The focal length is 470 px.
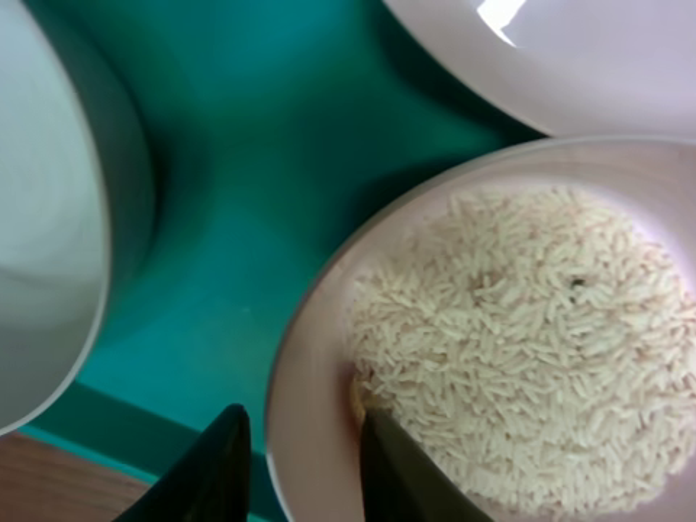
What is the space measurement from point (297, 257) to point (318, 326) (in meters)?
0.028

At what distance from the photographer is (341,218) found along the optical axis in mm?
132

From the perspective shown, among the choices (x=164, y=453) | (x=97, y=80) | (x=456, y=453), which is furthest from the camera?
(x=164, y=453)

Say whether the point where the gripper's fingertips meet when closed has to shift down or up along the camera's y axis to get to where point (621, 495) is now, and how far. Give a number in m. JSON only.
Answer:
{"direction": "down", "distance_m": 0.025}

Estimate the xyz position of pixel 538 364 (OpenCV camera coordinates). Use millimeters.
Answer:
(46, 25, 120)

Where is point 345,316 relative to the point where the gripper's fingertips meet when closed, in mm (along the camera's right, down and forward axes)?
(9, -20, 28)

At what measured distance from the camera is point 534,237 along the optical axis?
0.117m

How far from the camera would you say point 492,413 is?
123 mm

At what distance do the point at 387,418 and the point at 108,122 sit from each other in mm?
85

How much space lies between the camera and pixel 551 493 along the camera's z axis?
0.126m

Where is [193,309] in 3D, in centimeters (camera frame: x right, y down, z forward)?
(-4.8, 1.5, 14.3)

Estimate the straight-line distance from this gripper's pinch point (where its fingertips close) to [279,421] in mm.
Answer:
14

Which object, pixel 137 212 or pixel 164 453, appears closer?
pixel 137 212

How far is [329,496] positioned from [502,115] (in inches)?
4.09

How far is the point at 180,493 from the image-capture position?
2.33 inches

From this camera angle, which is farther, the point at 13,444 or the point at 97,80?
the point at 13,444

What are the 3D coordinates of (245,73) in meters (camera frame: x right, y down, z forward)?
(-0.027, -0.049, 0.121)

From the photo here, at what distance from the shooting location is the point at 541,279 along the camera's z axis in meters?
0.118

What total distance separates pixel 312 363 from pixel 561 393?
0.201 ft

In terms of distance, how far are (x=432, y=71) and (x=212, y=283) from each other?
85mm

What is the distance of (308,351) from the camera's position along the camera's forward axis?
0.114 meters

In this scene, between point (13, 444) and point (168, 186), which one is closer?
point (168, 186)

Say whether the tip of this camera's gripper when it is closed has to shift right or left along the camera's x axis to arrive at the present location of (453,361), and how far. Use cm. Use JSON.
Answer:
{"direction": "right", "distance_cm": 3.6}

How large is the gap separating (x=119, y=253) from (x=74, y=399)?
0.273 ft

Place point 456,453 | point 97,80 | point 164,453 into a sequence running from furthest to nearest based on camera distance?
point 164,453, point 456,453, point 97,80

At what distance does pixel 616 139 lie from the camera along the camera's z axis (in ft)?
0.322

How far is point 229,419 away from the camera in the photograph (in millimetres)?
84
